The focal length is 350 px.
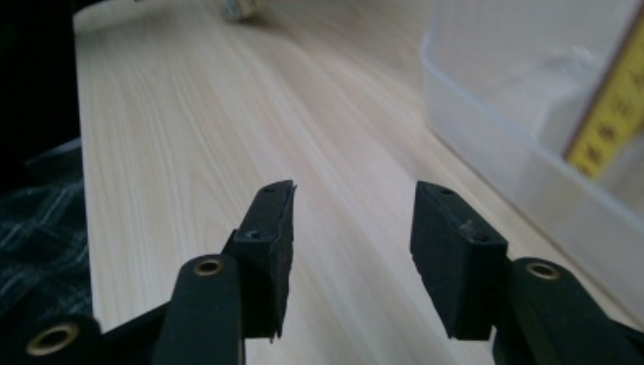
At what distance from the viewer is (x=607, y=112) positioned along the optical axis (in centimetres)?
13.1

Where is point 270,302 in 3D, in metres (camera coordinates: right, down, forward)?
(-0.011, 0.025, 0.073)

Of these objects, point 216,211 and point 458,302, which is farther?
point 216,211

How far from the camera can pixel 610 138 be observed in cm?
13.4

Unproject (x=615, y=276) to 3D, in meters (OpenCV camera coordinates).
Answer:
(0.113, 0.036, 0.136)

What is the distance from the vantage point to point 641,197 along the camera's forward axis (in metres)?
0.17

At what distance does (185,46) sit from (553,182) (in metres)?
0.33

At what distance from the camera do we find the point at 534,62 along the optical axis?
0.24 metres

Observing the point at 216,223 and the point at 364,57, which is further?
the point at 364,57

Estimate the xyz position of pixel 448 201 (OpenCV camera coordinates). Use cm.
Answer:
(3.1, 0.5, 8.6)

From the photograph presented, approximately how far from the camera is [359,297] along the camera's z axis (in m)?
0.16

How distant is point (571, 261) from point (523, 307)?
12.4cm

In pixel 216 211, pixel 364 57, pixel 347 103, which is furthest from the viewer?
pixel 364 57

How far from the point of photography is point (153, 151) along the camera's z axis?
9.74 inches

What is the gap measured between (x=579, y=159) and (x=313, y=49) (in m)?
0.21

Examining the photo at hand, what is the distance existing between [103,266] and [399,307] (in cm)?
16.1

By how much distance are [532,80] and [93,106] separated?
34.0 centimetres

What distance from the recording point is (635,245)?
4.64 inches

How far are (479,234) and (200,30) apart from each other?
0.36 meters

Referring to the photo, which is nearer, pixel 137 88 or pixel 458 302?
pixel 458 302

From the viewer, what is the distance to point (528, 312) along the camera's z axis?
0.06m

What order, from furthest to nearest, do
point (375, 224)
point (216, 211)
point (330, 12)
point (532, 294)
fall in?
point (330, 12), point (216, 211), point (375, 224), point (532, 294)

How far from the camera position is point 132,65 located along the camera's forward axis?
1.077ft
